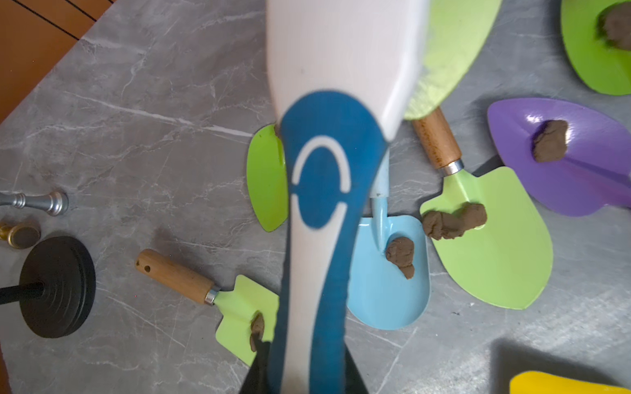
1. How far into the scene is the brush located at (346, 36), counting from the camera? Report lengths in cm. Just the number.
5.2
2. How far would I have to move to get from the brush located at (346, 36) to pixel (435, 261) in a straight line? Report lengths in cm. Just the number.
21.7
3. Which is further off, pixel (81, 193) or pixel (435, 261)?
pixel (81, 193)
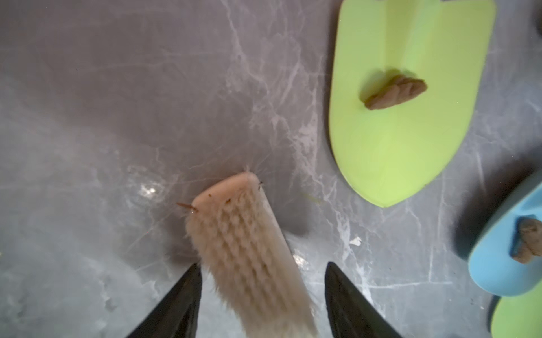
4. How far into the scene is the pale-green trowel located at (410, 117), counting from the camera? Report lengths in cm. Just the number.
9.8
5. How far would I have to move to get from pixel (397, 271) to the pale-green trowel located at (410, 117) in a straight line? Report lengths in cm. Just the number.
9.7
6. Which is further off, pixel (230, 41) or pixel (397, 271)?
pixel (397, 271)
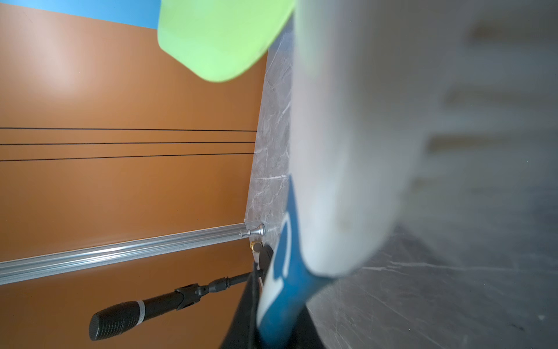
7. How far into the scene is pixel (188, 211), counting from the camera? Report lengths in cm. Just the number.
67.1
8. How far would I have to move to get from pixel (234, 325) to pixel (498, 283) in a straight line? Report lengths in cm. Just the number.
16.2
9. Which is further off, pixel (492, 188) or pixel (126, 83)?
pixel (126, 83)
